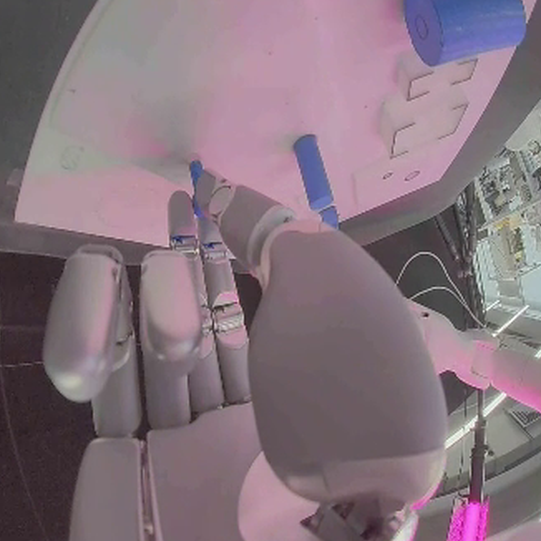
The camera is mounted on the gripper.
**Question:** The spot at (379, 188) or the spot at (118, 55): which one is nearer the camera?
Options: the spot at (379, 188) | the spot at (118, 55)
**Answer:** the spot at (118, 55)

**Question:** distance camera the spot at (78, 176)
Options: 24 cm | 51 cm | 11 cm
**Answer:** 11 cm

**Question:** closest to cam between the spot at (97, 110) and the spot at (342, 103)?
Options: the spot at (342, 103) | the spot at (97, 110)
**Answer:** the spot at (97, 110)

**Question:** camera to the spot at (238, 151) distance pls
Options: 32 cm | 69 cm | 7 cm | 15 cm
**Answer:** 15 cm

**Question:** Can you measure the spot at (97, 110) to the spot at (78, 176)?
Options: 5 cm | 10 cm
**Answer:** 5 cm

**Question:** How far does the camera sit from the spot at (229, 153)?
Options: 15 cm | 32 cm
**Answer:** 15 cm

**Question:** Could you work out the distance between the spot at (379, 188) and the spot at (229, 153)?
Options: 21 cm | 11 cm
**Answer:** 21 cm

